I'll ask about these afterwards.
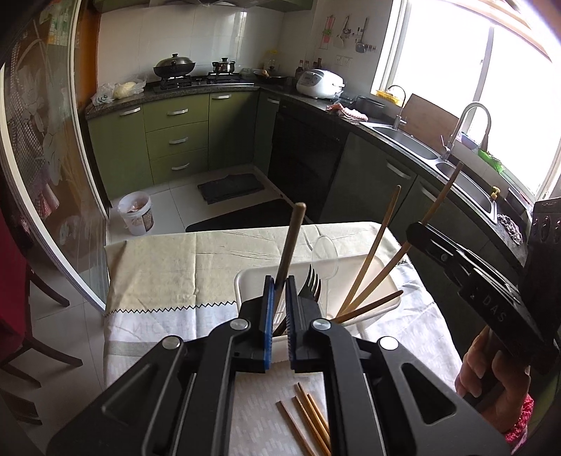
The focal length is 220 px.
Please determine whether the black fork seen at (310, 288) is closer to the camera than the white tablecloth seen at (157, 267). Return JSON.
{"value": true}
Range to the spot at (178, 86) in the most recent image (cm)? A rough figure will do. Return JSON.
{"value_cm": 118}
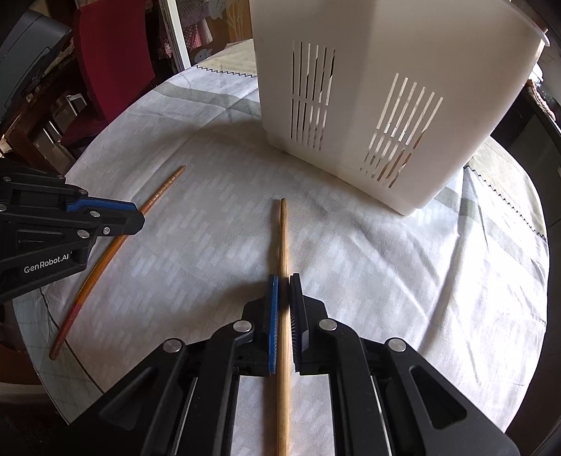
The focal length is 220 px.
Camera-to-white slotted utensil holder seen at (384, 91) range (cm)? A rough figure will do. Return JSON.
{"value_cm": 8}
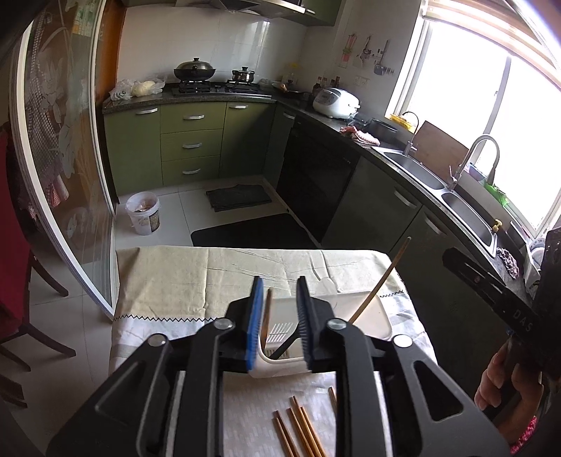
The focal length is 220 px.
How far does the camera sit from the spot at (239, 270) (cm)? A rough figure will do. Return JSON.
{"value_cm": 40}
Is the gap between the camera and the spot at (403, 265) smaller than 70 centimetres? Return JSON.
{"value": false}
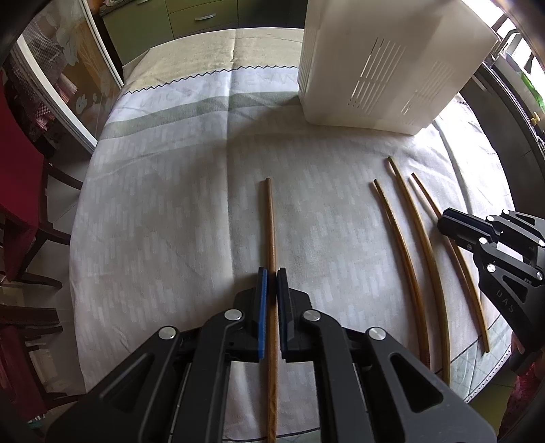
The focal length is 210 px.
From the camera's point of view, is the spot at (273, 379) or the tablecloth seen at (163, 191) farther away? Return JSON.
{"value": "tablecloth seen at (163, 191)"}
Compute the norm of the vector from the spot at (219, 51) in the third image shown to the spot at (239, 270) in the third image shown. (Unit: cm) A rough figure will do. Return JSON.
{"value_cm": 194}
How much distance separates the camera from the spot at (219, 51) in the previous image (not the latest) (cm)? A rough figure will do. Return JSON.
{"value_cm": 135}
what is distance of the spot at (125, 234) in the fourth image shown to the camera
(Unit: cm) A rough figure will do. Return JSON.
{"value_cm": 13}
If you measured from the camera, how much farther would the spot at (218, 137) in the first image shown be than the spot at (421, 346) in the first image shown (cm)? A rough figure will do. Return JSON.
{"value_cm": 123}
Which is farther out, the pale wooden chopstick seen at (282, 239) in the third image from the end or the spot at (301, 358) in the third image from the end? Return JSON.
{"value": "pale wooden chopstick seen at (282, 239) in the third image from the end"}
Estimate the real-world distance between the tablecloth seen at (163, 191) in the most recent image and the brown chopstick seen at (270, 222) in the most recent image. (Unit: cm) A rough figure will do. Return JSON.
{"value_cm": 8}
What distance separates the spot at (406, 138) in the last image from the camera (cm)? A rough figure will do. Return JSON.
{"value_cm": 17}
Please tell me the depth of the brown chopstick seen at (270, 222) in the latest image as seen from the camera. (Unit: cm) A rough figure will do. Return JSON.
{"value_cm": 14}
